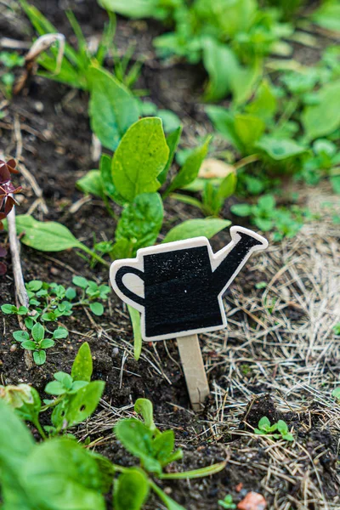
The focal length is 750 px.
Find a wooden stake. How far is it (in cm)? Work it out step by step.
Pixel: (193, 370)
Opposite edges: (187, 336), (200, 408)
Apparent size = √((200 − 187)² + (408 − 336)²) = 73 px
Physical size ≈ 3.7 cm
Depth = focal length × physical size ÷ apparent size = 750 × 3.7 ÷ 73 = 38.0 cm
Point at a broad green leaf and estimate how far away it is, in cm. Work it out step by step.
Pixel: (110, 107)
Opposite edges: (101, 68), (115, 150)
Apparent size = √((115 − 101)² + (150 − 68)²) = 83 px
Physical size ≈ 4.8 cm
Depth = focal length × physical size ÷ apparent size = 750 × 4.8 ÷ 83 = 43.4 cm
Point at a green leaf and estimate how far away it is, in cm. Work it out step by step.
Pixel: (140, 158)
Opposite edges: (127, 200), (154, 117)
Apparent size = √((154 − 127)² + (200 − 117)²) = 87 px
Physical size ≈ 4.6 cm
Depth = focal length × physical size ÷ apparent size = 750 × 4.6 ÷ 87 = 39.7 cm
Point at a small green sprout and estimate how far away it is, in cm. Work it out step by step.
Pixel: (38, 340)
Opposite edges: (14, 339), (67, 336)
Apparent size = √((67 − 14)² + (339 − 336)²) = 53 px
Physical size ≈ 2.5 cm
Depth = focal length × physical size ÷ apparent size = 750 × 2.5 ÷ 53 = 35.4 cm
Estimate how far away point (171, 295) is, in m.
0.353
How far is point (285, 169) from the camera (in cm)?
51.6
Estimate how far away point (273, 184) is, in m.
0.522
